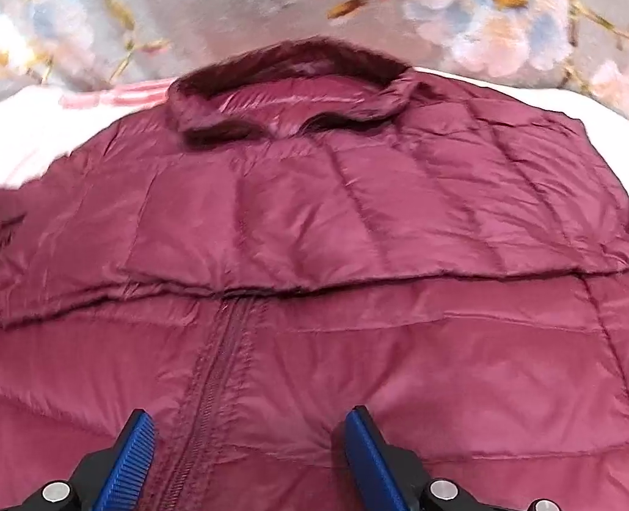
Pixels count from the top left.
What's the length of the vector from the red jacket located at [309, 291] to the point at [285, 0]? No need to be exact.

Roughly 38 cm.

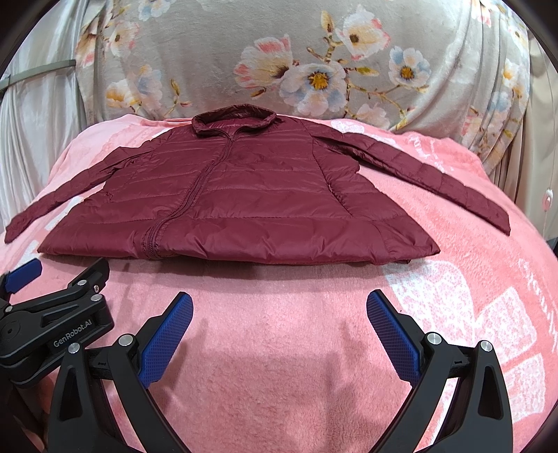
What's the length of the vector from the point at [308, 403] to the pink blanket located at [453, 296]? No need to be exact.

Roughly 17 cm.

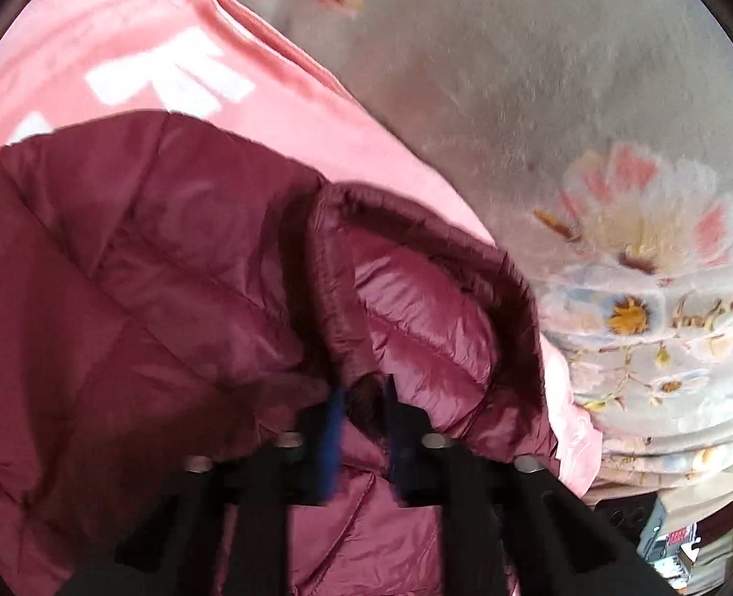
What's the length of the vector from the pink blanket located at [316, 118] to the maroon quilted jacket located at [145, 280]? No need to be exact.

Roughly 16 cm.

